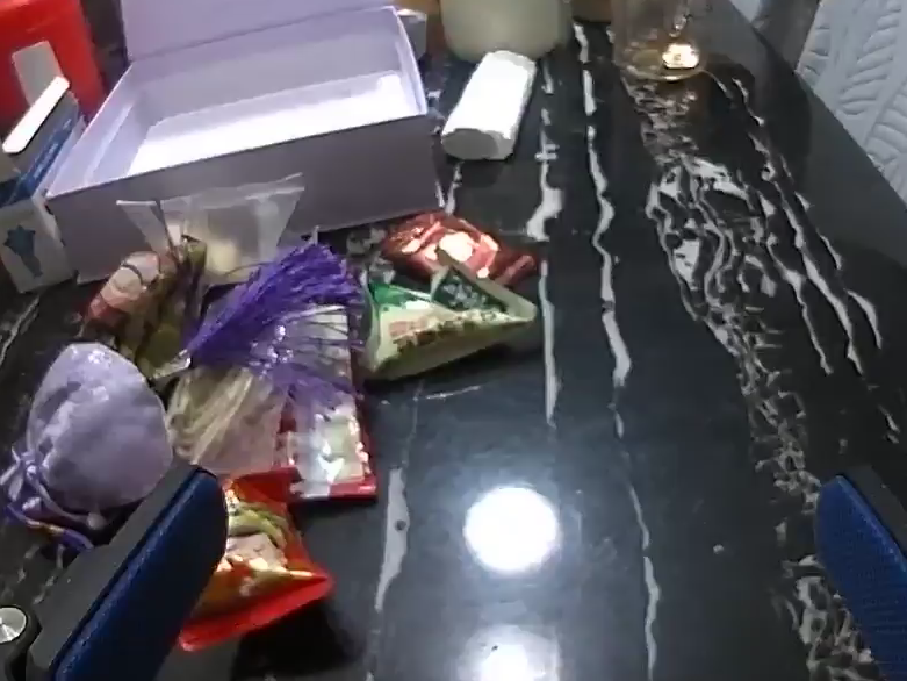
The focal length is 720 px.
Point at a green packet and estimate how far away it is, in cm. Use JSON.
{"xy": [417, 334], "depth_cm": 28.6}
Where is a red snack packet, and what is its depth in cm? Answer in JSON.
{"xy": [261, 580], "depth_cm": 18.4}
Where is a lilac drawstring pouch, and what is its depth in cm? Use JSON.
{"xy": [94, 453], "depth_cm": 22.0}
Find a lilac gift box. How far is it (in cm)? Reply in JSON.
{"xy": [261, 29], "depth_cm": 51.7}
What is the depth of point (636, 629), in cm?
19.8
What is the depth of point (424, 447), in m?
0.26
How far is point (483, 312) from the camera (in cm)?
29.4
